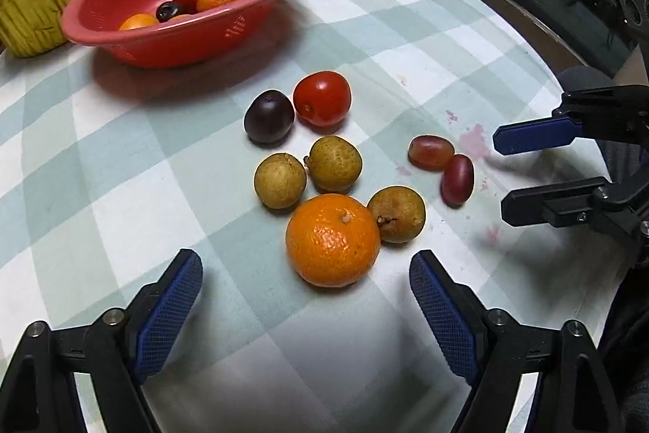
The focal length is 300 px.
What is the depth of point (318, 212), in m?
0.116
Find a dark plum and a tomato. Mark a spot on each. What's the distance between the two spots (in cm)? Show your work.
Dark plum: at (268, 116), depth ≈ 15.5 cm
Tomato: at (322, 98), depth ≈ 16.0 cm
Gap in the image plane ≈ 3.0 cm
Depth gap = 16.0 − 15.5 = 0.5 cm
Straight-line distance = √(gap in the image plane² + depth gap²) = √(3.0² + 0.5²) = 3.0 cm
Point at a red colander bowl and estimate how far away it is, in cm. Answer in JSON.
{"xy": [187, 42], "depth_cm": 16.5}
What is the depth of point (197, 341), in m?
0.115
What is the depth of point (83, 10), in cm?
16.7
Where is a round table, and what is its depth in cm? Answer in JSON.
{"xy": [67, 162], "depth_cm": 15.3}
